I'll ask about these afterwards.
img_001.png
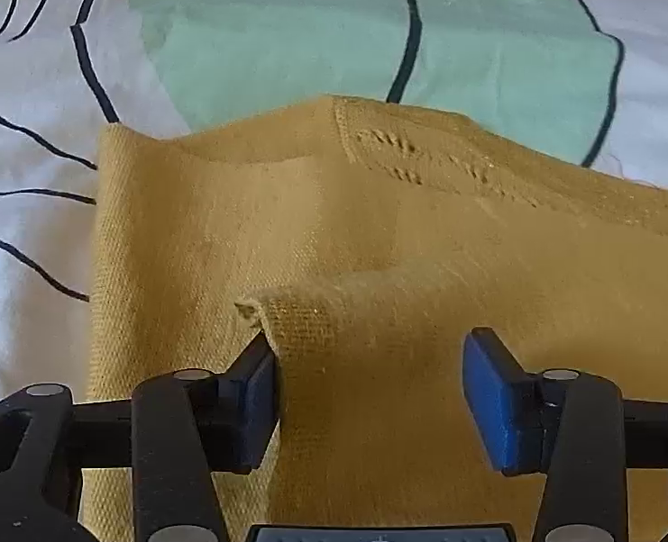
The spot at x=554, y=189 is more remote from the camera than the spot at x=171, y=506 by 154 millimeters.
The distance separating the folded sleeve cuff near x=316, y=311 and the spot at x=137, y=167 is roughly 71 millimeters.
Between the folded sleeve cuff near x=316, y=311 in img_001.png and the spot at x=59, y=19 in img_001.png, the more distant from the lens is the spot at x=59, y=19 in img_001.png.
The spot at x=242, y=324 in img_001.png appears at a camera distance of 165 millimeters.
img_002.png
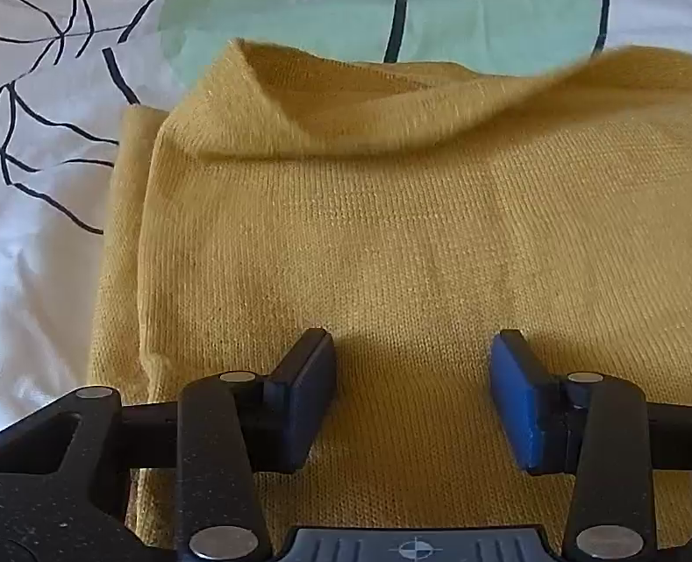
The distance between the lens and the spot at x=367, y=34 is 263 millimeters.
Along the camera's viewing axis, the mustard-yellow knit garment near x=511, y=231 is 170 millimeters out.
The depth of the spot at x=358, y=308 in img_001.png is 165 millimeters.
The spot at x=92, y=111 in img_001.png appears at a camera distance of 201 millimeters.
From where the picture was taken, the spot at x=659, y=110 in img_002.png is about 201 millimeters away.
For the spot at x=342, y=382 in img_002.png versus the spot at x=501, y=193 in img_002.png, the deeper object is the spot at x=501, y=193 in img_002.png.
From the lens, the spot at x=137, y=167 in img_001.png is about 186 millimeters away.
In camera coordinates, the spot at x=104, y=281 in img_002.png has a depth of 163 millimeters.
